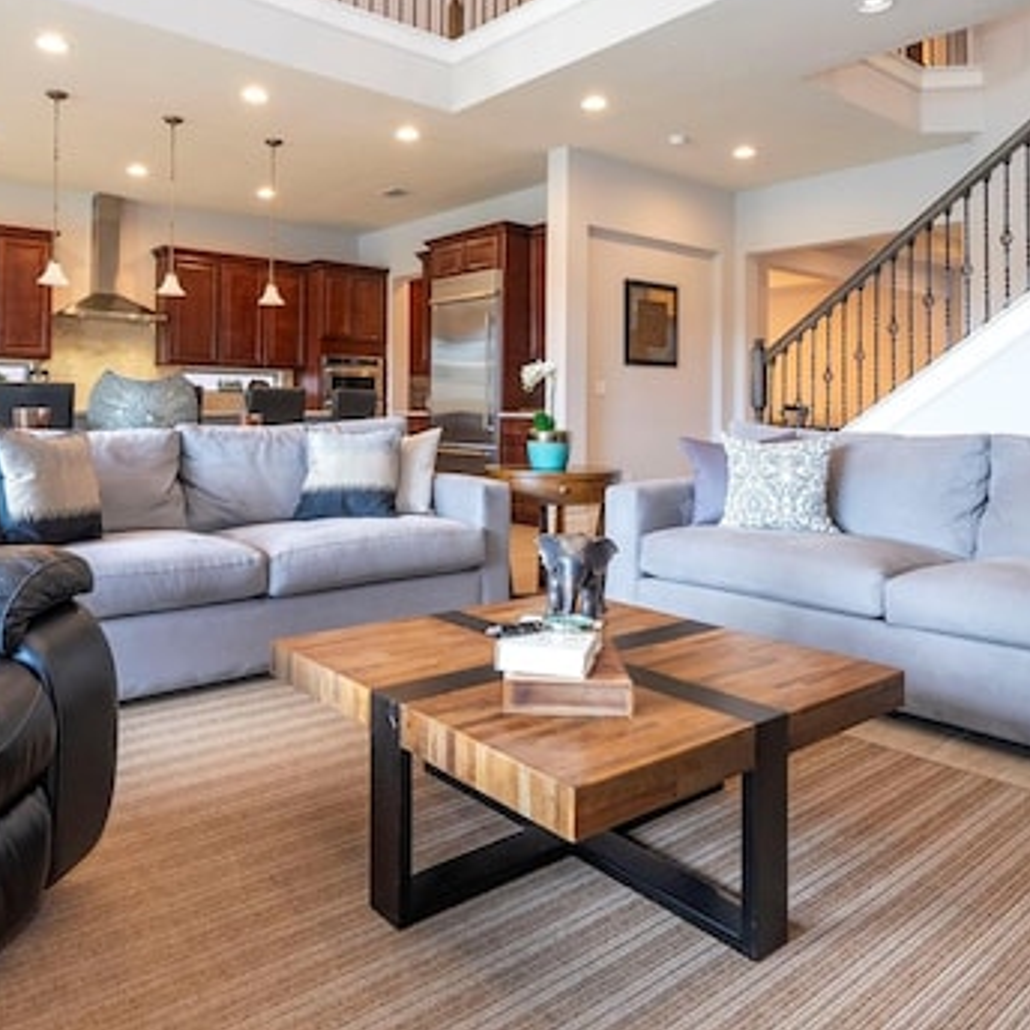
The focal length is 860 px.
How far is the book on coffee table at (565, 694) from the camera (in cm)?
150.2
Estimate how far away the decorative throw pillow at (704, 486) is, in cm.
353.3
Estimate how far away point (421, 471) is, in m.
3.710
